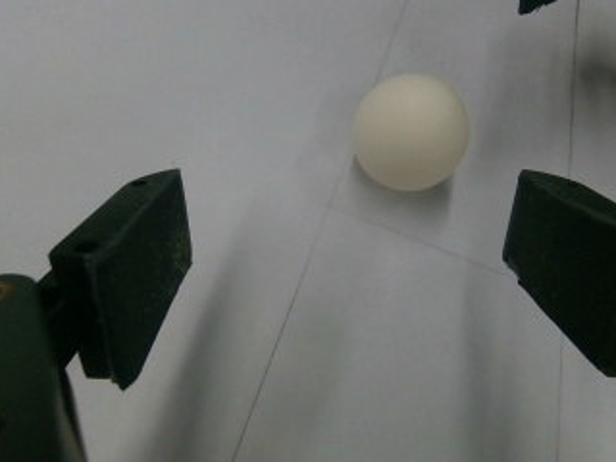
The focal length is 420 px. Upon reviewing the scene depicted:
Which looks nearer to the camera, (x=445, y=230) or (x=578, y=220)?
(x=578, y=220)

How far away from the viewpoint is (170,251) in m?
0.09

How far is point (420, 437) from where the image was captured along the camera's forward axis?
0.397 ft

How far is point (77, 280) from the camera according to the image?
2.69 inches

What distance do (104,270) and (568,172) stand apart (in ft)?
0.61

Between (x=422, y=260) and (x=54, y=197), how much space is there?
0.12 m

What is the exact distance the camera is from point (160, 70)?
6.64 inches

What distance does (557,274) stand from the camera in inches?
3.31

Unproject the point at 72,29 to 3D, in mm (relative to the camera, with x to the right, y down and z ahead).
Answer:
(-95, -82, 171)

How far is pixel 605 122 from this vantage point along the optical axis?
19.8 centimetres

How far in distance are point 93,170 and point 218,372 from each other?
8.1 centimetres

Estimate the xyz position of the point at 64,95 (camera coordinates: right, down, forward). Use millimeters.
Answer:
(-89, -50, 156)

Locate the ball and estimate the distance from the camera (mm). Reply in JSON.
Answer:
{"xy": [410, 133], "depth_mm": 129}

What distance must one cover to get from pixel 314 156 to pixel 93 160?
7.8 cm

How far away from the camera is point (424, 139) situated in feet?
0.42

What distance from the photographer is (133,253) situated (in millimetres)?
77

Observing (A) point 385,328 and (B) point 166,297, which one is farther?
(A) point 385,328
